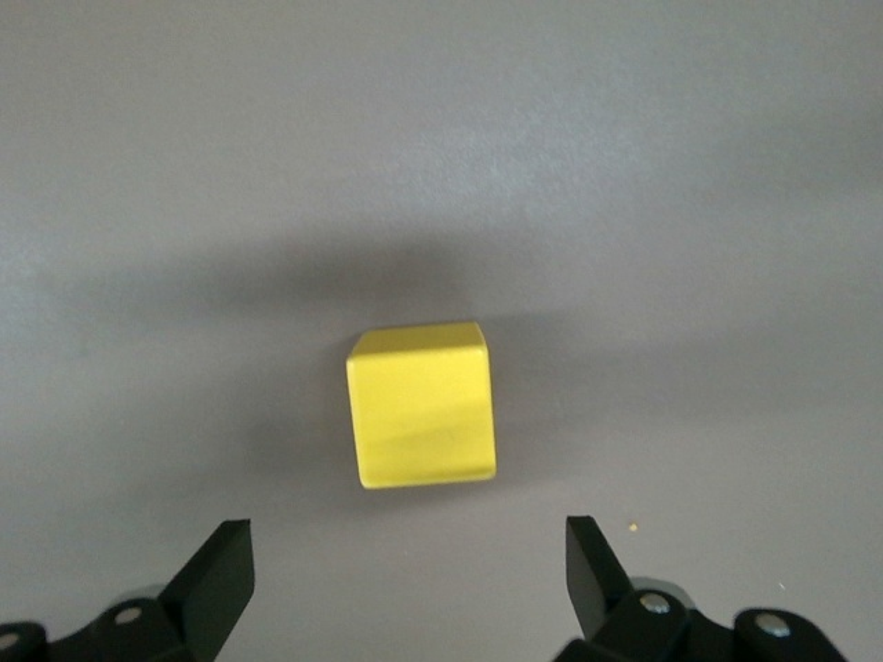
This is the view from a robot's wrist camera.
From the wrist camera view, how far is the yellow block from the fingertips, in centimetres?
About 4.9 centimeters from the yellow block.
